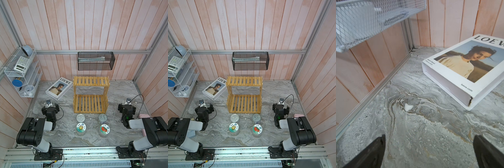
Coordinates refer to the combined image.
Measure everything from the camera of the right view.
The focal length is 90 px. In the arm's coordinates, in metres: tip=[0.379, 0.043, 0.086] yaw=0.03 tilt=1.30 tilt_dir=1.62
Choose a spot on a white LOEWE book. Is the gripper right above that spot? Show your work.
White LOEWE book: at (471, 68)
Spot straight below the gripper: (433, 158)
Error right in the picture ≈ 0.100 m
Error up in the picture ≈ 0.154 m
Picture right, in the arm's axes = (cos(yaw), sin(yaw)) = (cos(0.03), sin(0.03)) = (1.000, 0.030)
Picture up, in the arm's axes = (-sin(yaw), cos(yaw)) = (-0.030, 1.000)
Move = error right × picture right + error up × picture up = 0.100 × (1.000, 0.030) + 0.154 × (-0.030, 1.000) = (0.095, 0.157) m
Target = tip + move = (0.379, 0.043) + (0.095, 0.157) = (0.474, 0.200) m
Distance to move = √(0.095² + 0.157²) = 0.184 m
Lined up (within 0.02 m)? 0.184 ≥ 0.02, so no
